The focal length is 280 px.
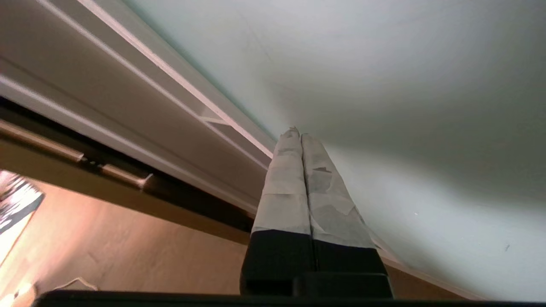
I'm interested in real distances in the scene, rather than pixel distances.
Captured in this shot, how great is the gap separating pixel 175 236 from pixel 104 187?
629mm

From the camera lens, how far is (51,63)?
1.269 feet

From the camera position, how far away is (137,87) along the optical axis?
479mm

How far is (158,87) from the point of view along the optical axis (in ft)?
1.646

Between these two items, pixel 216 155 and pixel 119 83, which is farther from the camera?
pixel 216 155

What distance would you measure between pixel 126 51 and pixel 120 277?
1185 mm

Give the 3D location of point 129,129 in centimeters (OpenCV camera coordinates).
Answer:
(-26.3, -4.6, 49.5)

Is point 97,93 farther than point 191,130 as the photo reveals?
No

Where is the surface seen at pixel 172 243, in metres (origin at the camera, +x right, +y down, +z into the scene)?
(-0.435, 0.381, 1.164)

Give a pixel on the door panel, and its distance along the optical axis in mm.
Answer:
(128, 94), 473 mm

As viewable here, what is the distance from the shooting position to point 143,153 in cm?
52.3

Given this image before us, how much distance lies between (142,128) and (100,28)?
17.6 cm

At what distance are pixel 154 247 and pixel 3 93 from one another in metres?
0.999

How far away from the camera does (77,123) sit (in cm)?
43.4

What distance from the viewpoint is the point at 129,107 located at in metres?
0.483

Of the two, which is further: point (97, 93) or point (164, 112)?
point (164, 112)

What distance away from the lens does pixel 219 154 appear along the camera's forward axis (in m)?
0.664

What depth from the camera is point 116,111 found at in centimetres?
46.9
